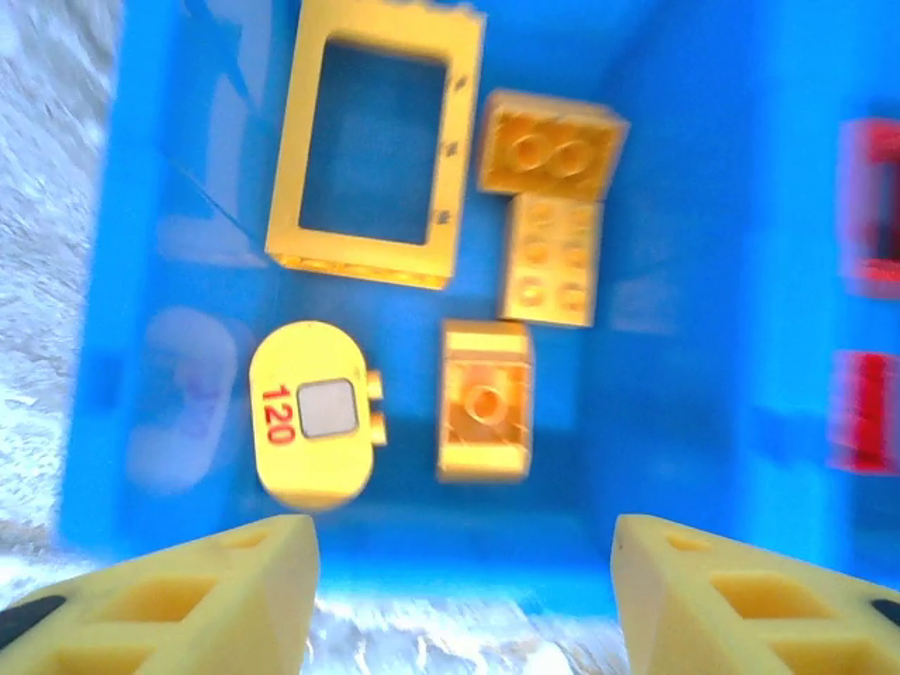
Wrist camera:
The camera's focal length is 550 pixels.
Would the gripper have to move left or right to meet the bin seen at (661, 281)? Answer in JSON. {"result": "right"}
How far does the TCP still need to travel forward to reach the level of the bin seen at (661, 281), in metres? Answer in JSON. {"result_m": 0.091}
